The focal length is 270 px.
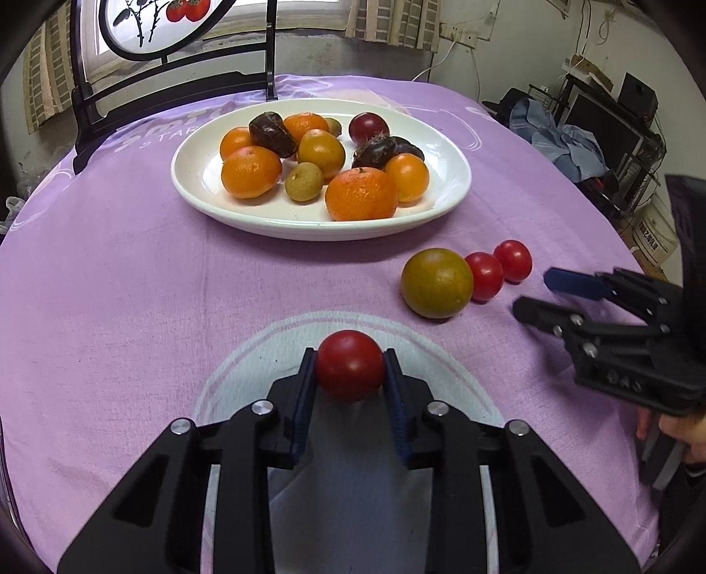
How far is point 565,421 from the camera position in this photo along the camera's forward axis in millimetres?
111

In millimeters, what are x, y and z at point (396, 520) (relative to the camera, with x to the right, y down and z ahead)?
(20, 99, 85)

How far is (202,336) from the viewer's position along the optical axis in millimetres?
125

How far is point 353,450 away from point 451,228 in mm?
168

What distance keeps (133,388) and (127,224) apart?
14.3cm

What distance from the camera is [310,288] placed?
0.15 meters

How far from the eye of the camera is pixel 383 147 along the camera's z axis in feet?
0.58

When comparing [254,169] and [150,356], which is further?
[254,169]

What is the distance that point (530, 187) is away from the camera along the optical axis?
0.26 metres

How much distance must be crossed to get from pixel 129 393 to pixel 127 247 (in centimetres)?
11.3

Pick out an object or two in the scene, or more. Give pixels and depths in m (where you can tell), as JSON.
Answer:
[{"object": "green-yellow round fruit", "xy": [437, 283], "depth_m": 0.125}, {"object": "red cherry tomato", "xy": [350, 365], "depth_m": 0.102}, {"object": "painted round panel", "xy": [163, 22]}, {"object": "white oval plate", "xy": [450, 177], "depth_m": 0.207}]

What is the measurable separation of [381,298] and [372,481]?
9.6 cm

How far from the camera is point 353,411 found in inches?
4.50

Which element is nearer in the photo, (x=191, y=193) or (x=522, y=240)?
(x=191, y=193)

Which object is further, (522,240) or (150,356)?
(522,240)

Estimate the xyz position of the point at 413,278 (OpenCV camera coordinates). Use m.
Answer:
(0.032, -0.006, 0.132)

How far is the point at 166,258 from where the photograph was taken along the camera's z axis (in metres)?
0.15

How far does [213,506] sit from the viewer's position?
8.1 cm
